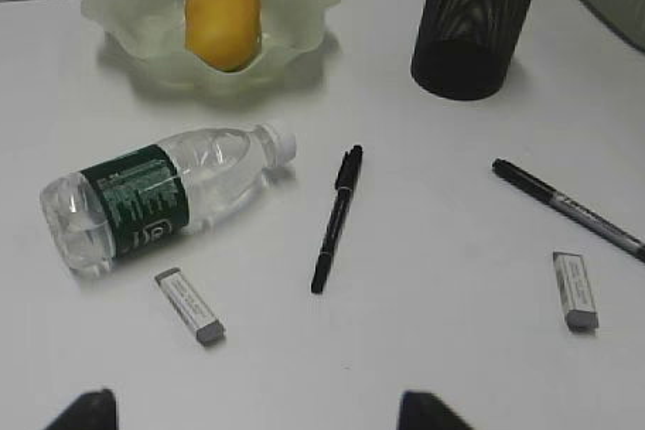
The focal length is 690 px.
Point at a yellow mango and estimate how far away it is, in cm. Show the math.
Pixel: (221, 3)
Endpoints: (186, 19), (259, 19)
Span in the image = 259 - 186 = 73 px
Real span ≈ 6.0 cm
Distance from the camera = focal length * real span / span in the image = 690 * 6.0 / 73 = 56.7 cm
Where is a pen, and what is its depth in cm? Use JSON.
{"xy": [504, 170], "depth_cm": 50.9}
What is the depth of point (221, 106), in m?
0.569
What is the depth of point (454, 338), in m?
0.418
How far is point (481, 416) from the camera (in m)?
0.384
